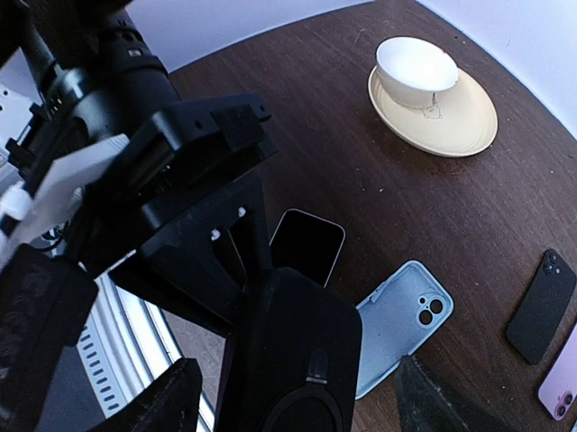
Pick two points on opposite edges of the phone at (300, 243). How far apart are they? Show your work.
Physical size ≈ 7.2 cm
Edge pixels: (274, 232), (336, 258)
Apparent size = √((336 − 274)² + (258 − 232)²) = 67 px
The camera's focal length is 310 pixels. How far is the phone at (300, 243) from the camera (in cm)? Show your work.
Distance from the camera = focal length × physical size / apparent size = 310 × 7.2 / 67 = 33.3 cm
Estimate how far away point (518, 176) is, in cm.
35.6
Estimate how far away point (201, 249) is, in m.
0.100
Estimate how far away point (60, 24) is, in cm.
7.1
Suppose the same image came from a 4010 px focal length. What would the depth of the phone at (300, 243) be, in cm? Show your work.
Distance from the camera = focal length × physical size / apparent size = 4010 × 7.2 / 67 = 430.9 cm
